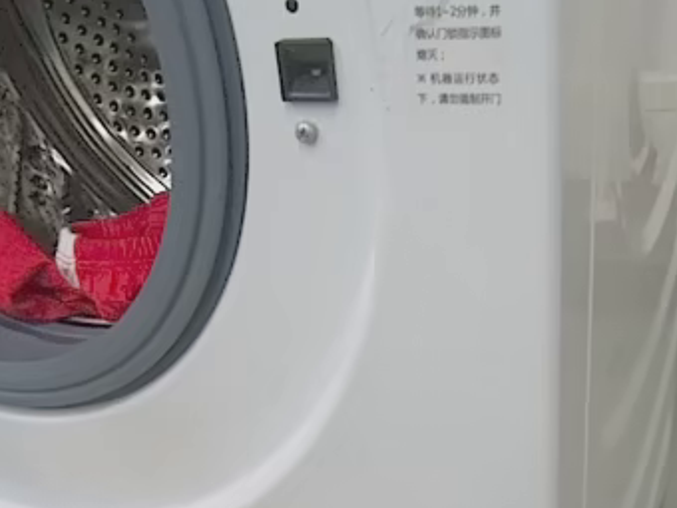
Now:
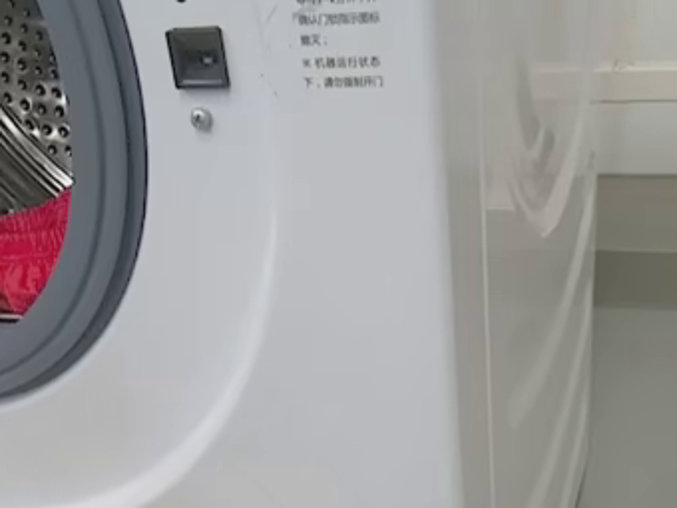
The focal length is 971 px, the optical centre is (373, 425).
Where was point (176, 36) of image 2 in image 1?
[285, 47]
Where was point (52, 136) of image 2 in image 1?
[140, 138]
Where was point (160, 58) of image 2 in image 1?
[267, 68]
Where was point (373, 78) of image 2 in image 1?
[490, 95]
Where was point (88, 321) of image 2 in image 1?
[180, 330]
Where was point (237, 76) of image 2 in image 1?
[347, 89]
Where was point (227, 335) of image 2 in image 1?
[320, 352]
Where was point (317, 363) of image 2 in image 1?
[414, 386]
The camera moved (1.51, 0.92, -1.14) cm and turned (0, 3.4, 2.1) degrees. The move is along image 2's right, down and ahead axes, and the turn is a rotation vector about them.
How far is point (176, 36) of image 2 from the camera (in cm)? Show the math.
Match in image 1: (285, 47)
Lens distortion: small
With the camera's turn undone = (285, 47) rotated by (0, -3.4, -2.1) degrees = (213, 49)
Shift in x = 213 - 176 = 37 px
Pixels from centre = 213 - 373 = -160 px
Depth = (focal length * move right - pixels from centre * move ahead) / shift = (971 * 1.51 - (-160) * (-1.14)) / 37 = (1466.21 - 182.4) / 37 = 1283.81 / 37 = 34.7 cm
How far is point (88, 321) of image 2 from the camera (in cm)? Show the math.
Match in image 1: (180, 330)
Lens distortion: small
With the camera's turn undone = (180, 330) rotated by (0, -3.4, -2.1) degrees = (116, 337)
Shift in x = 116 - 88 = 28 px
Pixels from centre = 116 - 373 = -257 px
Depth = (focal length * move right - pixels from centre * move ahead) / shift = (971 * 1.51 - (-257) * (-1.14)) / 28 = (1466.21 - 292.98) / 28 = 1173.23 / 28 = 41.9 cm
